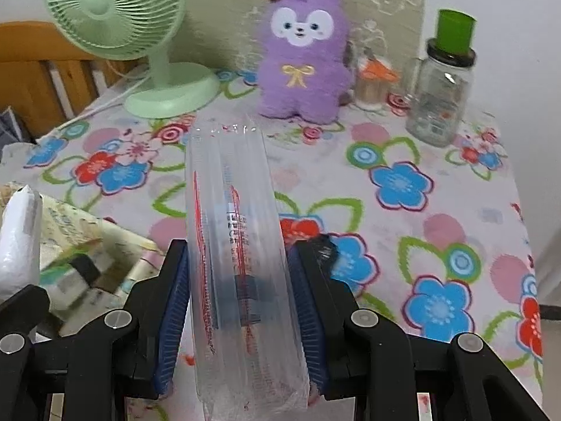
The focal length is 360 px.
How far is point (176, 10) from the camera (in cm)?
43.4
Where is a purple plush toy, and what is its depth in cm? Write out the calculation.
Position in the image: (304, 76)
Opposite edges: (263, 51), (344, 51)
Size in pixels = 344 − 263 = 81 px
Physical size ≈ 12.0 cm
Distance = focal length × physical size ÷ size in pixels = 360 × 12.0 ÷ 81 = 53.3 cm
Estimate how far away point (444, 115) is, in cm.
42.1
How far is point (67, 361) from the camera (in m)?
0.07
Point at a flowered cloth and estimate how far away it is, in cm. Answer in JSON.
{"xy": [426, 228], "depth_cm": 35.6}
